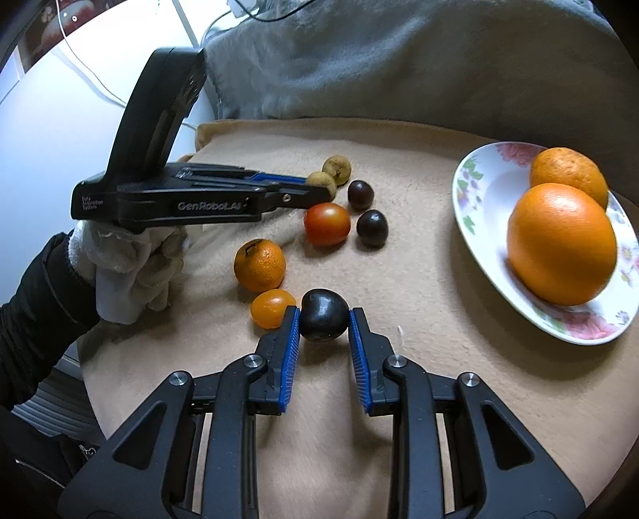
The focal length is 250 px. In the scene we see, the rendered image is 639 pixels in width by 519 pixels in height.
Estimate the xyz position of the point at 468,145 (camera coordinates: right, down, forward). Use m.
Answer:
(0.142, -0.104, 0.188)

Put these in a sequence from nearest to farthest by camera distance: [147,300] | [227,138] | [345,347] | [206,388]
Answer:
[206,388] → [345,347] → [147,300] → [227,138]

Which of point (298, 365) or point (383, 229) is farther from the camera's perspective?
point (383, 229)

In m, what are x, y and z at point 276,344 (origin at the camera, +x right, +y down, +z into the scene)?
(-0.017, 0.036, 0.091)

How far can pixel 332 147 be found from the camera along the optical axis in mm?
259

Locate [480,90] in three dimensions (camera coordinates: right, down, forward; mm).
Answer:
(138, -142, 143)

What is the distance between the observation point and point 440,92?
16.8 centimetres

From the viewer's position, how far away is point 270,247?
16.3cm

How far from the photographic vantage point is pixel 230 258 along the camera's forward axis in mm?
201

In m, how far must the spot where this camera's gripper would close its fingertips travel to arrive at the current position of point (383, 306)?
0.04

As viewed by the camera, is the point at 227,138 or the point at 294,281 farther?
the point at 227,138

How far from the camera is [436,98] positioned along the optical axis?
0.576 feet

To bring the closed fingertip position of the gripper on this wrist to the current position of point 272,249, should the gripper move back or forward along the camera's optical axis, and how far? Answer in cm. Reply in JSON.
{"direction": "forward", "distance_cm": 3.3}

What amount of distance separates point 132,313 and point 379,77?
12.04 inches

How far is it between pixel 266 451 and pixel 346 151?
0.27 m

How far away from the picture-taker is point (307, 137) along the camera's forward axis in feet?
0.95

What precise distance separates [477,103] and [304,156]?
19.4 cm

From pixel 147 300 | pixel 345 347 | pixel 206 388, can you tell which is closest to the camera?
pixel 206 388

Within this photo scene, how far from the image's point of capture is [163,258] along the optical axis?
0.16m

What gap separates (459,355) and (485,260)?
0.172 ft

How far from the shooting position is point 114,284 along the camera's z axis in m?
0.14

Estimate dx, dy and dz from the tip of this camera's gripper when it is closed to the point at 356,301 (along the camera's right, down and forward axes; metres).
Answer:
(0.021, -0.007, 0.018)

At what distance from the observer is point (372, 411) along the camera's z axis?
0.206 feet

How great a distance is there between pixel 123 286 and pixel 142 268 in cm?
2.3

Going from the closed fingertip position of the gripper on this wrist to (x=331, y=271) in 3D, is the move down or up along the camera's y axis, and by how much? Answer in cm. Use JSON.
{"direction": "up", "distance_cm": 2.5}

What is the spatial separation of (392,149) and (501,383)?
8.81 inches

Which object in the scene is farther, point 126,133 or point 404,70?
point 404,70
